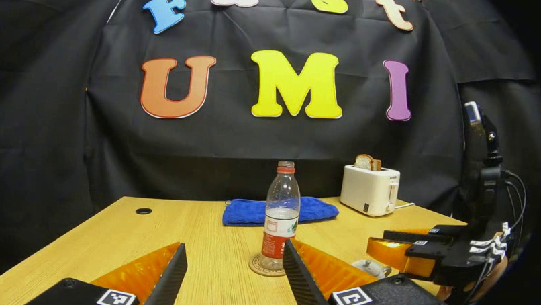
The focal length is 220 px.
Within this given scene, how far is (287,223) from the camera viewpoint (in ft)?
1.035

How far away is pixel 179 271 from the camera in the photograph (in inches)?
4.12

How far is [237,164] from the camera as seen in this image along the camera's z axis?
700mm

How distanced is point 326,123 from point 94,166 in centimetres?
88.0

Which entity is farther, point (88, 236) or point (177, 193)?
point (177, 193)

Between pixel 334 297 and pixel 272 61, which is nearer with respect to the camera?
pixel 334 297

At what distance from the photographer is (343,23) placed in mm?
759

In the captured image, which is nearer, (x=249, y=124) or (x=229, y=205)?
(x=229, y=205)

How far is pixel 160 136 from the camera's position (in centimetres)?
66.4

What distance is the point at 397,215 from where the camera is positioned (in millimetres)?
576

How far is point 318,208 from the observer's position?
0.583m

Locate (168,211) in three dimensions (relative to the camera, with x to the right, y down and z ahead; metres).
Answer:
(-0.294, 0.200, 0.558)

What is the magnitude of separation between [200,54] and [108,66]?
0.396 m

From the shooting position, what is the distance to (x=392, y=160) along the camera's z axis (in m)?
0.790

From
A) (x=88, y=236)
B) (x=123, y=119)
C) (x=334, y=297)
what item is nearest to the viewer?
(x=334, y=297)

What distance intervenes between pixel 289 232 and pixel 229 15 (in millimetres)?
906

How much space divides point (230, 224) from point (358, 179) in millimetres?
422

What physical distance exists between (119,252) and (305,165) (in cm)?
61.7

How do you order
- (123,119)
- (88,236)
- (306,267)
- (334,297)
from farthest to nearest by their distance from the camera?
(123,119), (88,236), (306,267), (334,297)

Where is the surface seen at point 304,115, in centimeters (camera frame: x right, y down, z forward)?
(11.9, -14.2, 72.5)

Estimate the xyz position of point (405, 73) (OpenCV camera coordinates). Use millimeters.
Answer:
(611, -389, 754)

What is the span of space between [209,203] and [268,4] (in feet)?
3.102

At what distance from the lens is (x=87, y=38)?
0.527 meters
